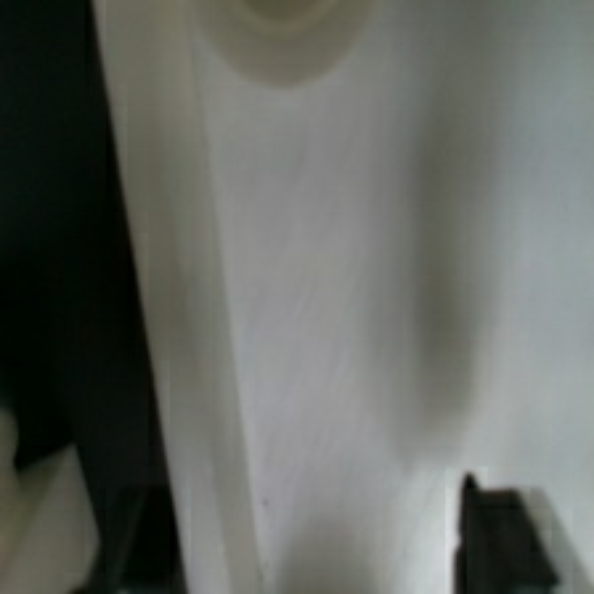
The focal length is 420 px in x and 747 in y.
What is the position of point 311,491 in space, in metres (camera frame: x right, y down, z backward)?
(0.002, 0.027, -0.099)

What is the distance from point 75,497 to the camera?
0.095 m

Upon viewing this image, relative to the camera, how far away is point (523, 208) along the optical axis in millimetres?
91

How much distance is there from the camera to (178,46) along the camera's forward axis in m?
0.084

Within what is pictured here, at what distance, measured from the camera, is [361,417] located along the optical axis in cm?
9.7

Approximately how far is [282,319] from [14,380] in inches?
2.34

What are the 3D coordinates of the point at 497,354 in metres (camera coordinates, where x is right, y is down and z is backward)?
(0.045, 0.008, -0.096)

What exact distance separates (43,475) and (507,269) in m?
0.106

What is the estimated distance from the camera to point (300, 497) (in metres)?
0.099

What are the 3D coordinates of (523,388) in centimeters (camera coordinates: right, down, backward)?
(5.1, 1.3, -9.7)

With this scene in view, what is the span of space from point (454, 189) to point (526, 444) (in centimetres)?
4.0

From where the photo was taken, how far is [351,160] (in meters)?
0.088

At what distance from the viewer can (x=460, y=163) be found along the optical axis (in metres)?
0.089

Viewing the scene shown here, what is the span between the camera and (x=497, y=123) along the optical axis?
8.8 cm

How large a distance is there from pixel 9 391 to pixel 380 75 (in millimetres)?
89

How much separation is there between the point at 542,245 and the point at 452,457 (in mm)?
33

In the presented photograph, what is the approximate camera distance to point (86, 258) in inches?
3.52

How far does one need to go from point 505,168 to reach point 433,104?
0.018 meters
